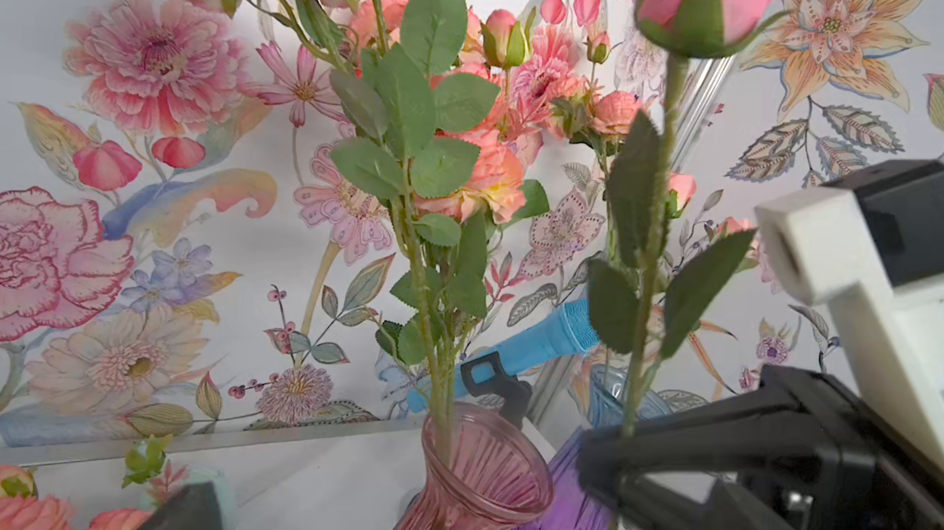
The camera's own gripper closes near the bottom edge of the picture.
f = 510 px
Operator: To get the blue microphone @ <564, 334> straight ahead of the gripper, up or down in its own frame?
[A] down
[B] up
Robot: A
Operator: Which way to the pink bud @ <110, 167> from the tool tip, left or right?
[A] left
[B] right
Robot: A
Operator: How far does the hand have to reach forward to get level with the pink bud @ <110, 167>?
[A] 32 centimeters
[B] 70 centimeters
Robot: A
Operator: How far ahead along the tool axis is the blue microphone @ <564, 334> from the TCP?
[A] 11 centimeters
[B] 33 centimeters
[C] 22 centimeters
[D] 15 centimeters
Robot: B
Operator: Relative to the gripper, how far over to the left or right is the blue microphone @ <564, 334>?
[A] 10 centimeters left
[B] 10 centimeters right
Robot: B
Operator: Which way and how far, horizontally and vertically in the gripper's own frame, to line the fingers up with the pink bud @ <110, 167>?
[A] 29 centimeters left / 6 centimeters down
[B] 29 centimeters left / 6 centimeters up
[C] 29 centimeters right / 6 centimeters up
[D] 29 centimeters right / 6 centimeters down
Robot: A
